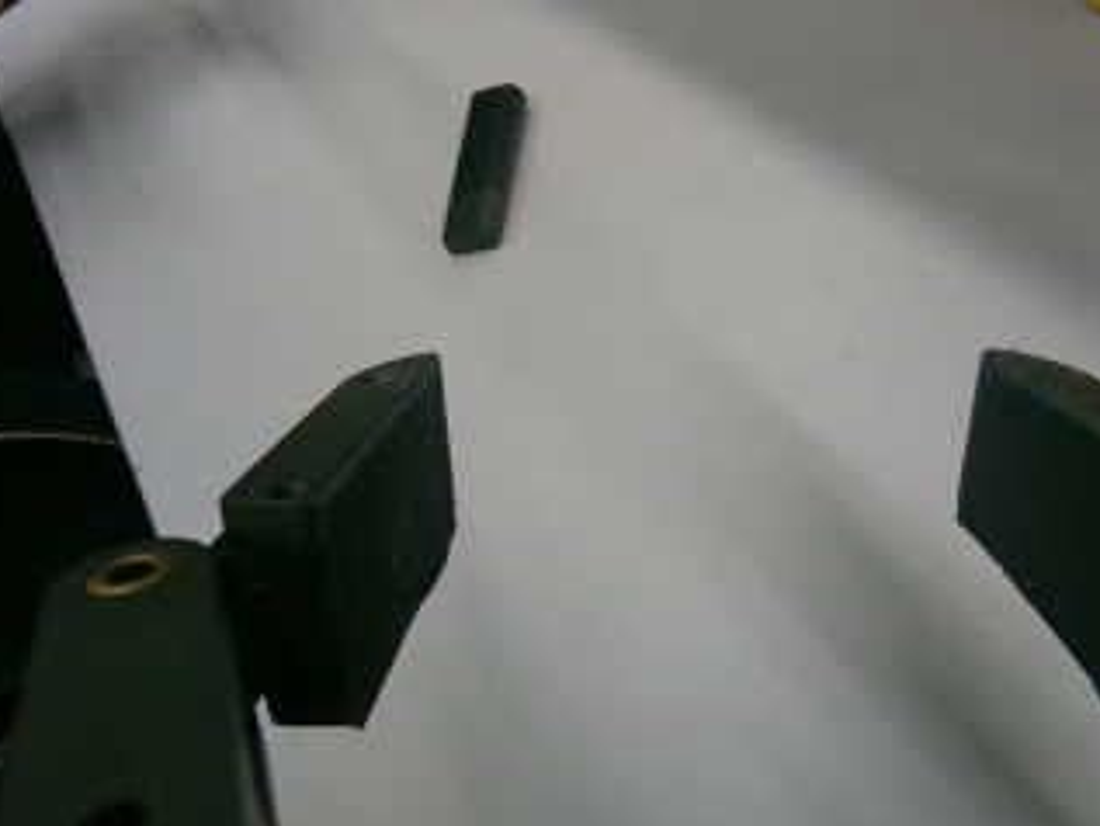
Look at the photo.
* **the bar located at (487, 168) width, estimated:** 17 mm
